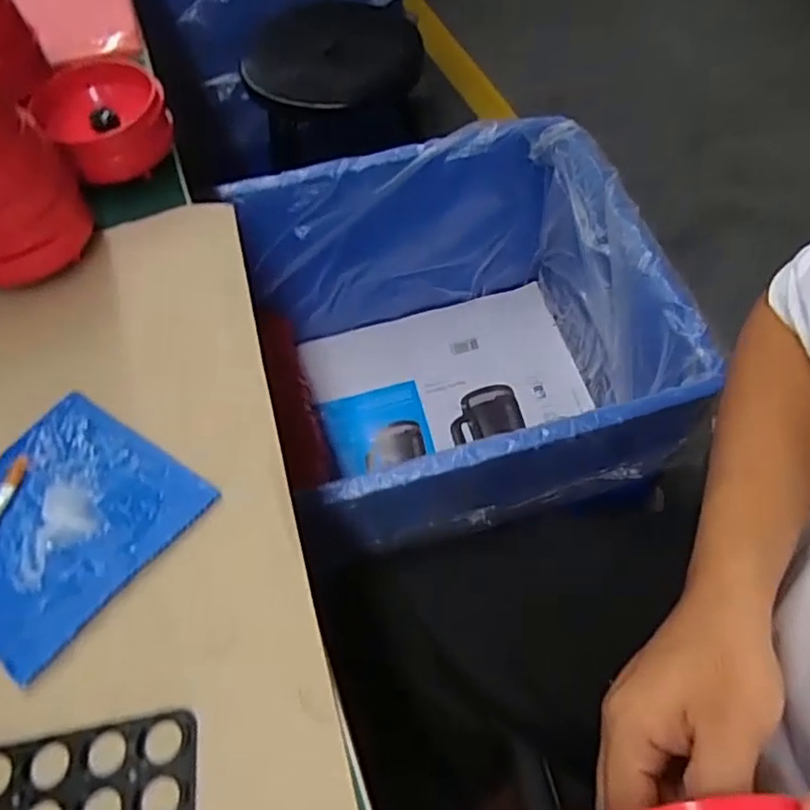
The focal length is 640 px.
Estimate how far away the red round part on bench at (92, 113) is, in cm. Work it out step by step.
Edge pixels: (34, 120), (172, 120)
Physical size: about 10.4 cm
Size in the image = 172 - 34 = 138 px
Depth = focal length * physical size / size in the image = 640 * 10.4 / 138 = 48.2 cm
